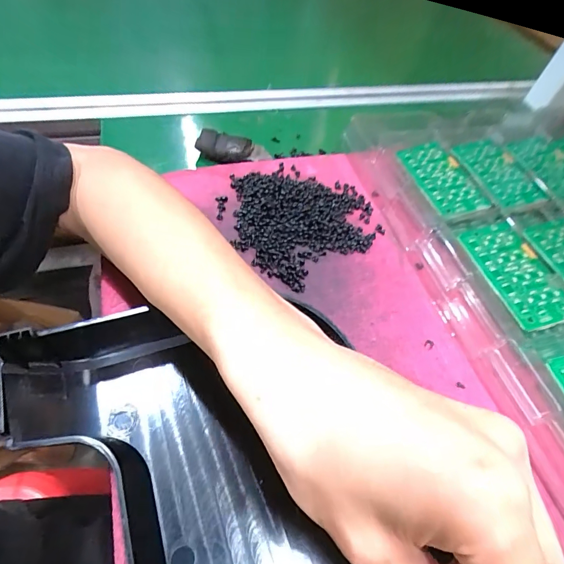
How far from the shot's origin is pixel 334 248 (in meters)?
0.312

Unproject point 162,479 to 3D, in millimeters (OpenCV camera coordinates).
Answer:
(-66, 108, 206)

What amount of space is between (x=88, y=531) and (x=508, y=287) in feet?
1.397

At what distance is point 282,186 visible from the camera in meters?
0.329

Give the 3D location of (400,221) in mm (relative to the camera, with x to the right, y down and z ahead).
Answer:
(104, -54, 328)

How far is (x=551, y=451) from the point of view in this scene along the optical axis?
0.237 metres

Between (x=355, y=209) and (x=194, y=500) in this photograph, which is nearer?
(x=194, y=500)

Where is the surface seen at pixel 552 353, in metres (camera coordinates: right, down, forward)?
(0.187, 0.049, 0.261)

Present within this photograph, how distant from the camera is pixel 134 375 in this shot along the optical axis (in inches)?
9.24

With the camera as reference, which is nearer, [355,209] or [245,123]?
[355,209]

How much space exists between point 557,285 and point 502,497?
244 millimetres

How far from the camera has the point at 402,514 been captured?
0.370 feet

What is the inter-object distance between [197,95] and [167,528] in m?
0.413

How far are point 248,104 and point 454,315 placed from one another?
0.318 metres

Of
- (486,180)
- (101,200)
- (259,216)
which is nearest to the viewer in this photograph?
(101,200)

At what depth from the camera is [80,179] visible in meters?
0.236

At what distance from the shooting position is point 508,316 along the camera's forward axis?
274mm

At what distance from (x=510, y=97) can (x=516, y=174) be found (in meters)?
0.225

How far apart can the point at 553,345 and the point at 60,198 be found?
1.138 feet

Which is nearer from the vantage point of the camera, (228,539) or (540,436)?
(228,539)

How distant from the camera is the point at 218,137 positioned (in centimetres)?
36.0

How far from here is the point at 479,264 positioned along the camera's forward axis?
29.7 cm

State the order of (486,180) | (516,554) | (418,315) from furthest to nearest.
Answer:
(486,180) > (418,315) > (516,554)
